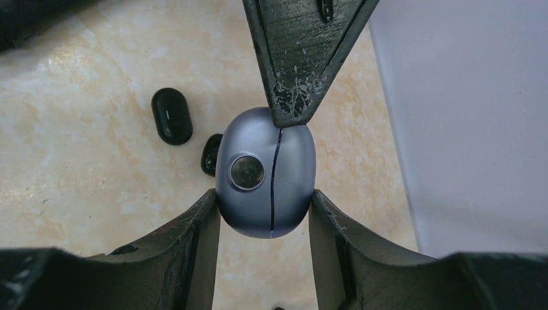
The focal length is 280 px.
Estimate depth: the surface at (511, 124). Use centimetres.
approx. 40.3 centimetres
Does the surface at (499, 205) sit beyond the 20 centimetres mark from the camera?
yes
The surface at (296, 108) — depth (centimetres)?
approx. 9.6 centimetres
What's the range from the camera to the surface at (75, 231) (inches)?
approx. 10.7 inches
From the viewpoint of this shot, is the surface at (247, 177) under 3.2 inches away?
no
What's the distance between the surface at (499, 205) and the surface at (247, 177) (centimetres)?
approx. 48.3 centimetres
